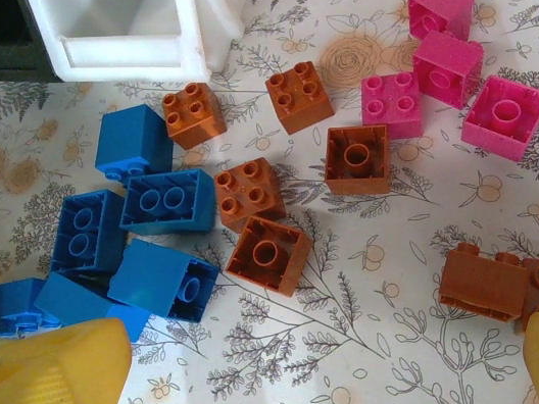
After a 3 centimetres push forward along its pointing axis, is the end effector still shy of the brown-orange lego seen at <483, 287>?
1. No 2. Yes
2.
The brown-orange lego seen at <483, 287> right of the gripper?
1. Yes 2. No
1.
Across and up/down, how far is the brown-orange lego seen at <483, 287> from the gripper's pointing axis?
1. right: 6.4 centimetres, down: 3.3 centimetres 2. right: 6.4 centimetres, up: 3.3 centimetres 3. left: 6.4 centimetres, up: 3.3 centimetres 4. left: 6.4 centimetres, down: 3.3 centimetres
1.
